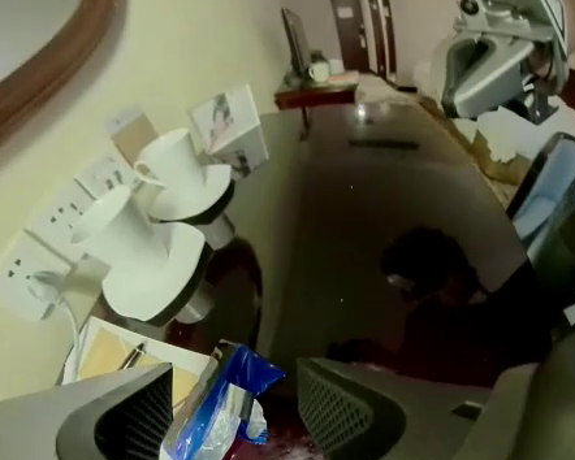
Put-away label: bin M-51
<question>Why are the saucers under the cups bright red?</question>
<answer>The saucers aren't red; they are white.</answer>
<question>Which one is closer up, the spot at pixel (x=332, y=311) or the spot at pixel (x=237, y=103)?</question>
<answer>The spot at pixel (x=332, y=311)</answer>
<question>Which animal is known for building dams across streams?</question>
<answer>The beaver.</answer>
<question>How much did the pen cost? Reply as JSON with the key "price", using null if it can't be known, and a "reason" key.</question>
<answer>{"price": null, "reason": "The photo does not show what the pen cost."}</answer>
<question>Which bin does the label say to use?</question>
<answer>The label says to use bin M-51.</answer>
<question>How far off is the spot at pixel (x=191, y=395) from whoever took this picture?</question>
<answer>About 8.9 centimeters</answer>
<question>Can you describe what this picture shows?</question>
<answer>A gripper is near a blue and silver wrapper on a dark, glossy desk, with white cups on saucers, a pen on paper and wall sockets along the left side.</answer>
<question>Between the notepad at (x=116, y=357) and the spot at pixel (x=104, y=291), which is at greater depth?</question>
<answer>The spot at pixel (x=104, y=291)</answer>
